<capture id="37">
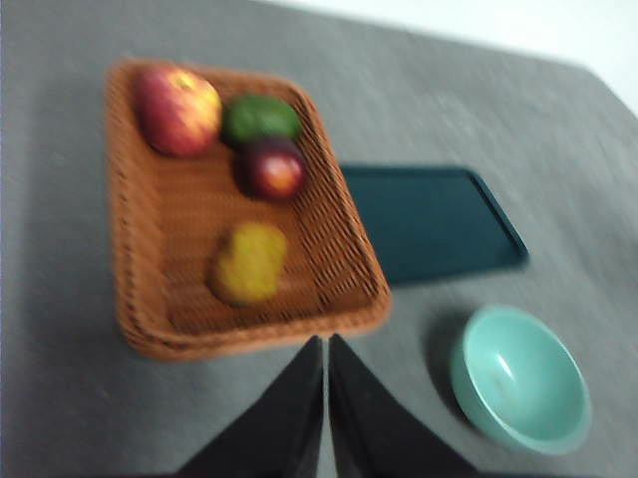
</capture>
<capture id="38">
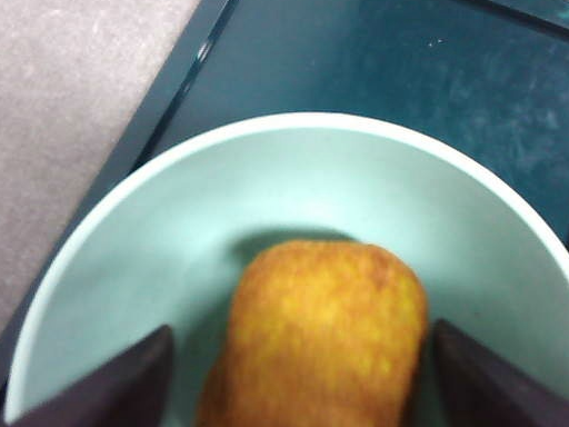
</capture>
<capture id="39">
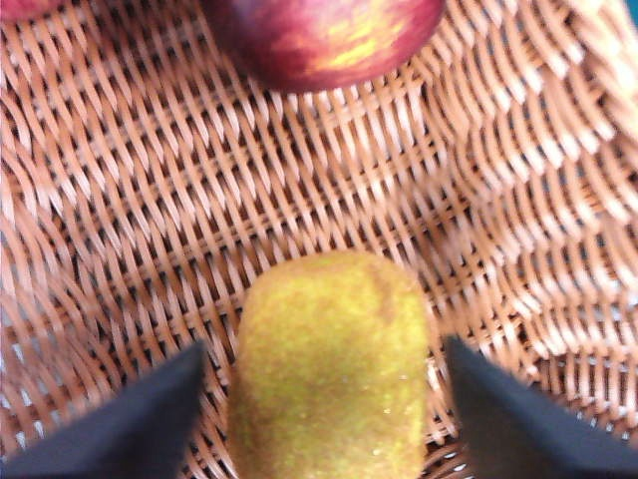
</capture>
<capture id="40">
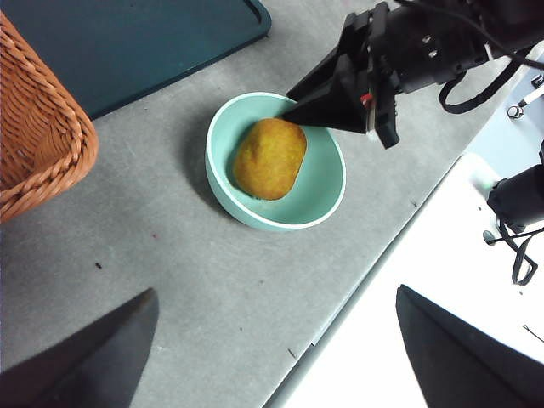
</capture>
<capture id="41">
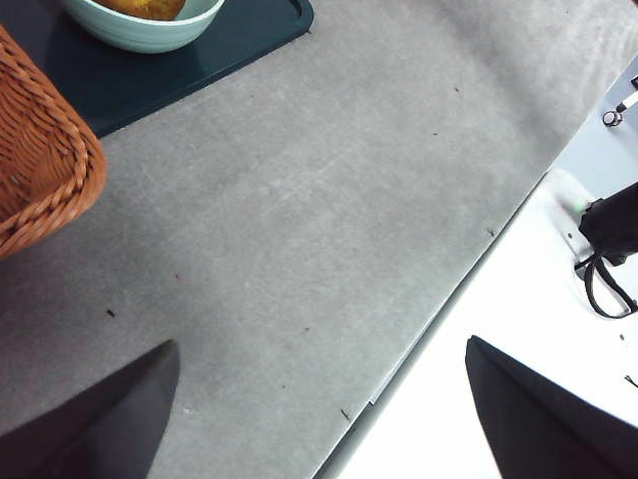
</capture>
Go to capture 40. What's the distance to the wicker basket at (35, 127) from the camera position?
25.2 cm.
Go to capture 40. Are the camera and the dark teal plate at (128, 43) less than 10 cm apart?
Nope.
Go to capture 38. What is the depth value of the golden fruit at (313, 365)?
10.9 cm.
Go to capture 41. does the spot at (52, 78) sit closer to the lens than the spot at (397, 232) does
Yep.
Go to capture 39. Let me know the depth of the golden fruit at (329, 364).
10.1 cm.
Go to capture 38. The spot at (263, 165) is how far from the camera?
13.3 cm.
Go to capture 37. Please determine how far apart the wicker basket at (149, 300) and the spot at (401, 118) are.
45.0 cm.
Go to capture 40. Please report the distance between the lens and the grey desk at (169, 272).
28.9 cm.
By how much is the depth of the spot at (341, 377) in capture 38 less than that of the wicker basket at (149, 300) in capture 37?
20.1 cm.
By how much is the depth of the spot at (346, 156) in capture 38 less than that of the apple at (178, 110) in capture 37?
25.3 cm.
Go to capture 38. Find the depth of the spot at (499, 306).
12.0 cm.
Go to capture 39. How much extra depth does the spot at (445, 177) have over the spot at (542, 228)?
2.2 cm.
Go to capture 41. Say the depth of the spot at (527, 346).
38.6 cm.
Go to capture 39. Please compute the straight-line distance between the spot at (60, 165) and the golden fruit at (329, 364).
11.1 cm.
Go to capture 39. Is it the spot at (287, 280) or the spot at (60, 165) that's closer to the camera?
The spot at (287, 280).
